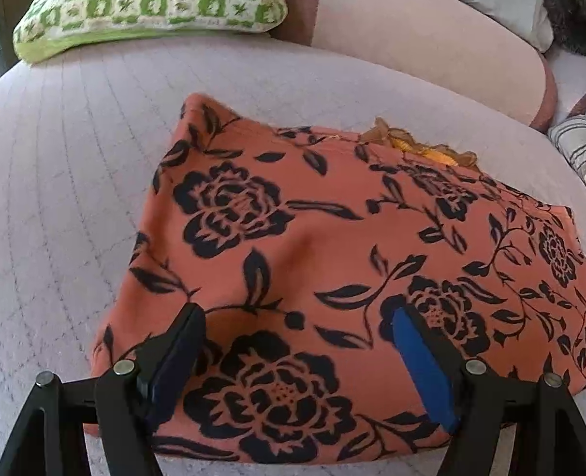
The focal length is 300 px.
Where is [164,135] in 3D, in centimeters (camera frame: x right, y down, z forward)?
(-12.2, -9.6, 25.1)

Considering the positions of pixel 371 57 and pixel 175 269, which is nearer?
pixel 175 269

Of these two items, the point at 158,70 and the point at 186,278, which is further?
the point at 158,70

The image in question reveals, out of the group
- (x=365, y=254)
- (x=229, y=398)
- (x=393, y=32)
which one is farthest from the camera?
(x=393, y=32)

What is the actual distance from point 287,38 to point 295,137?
1.369 feet

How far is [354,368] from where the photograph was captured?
0.463 ft

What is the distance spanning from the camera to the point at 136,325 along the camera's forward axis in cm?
12.3

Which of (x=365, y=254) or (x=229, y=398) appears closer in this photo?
(x=229, y=398)

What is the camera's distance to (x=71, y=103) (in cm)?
26.4

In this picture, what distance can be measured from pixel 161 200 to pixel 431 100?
19.03 inches

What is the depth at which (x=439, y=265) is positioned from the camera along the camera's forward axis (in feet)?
0.630

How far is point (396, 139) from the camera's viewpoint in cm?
29.5

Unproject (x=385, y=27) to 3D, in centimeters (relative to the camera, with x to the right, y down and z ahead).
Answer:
(19.1, -43.6, 48.5)

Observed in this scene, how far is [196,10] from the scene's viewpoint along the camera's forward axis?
1.171ft

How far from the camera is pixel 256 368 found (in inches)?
5.24

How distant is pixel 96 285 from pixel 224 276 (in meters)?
0.094

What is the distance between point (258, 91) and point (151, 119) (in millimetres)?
141

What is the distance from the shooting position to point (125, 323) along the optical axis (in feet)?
0.402

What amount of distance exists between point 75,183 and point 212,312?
0.176 m

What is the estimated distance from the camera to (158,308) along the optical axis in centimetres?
13.3

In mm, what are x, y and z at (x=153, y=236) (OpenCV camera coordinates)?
(-81, -1, 159)

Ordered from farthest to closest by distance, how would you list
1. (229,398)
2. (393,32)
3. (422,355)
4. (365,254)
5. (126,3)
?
(393,32)
(126,3)
(365,254)
(229,398)
(422,355)
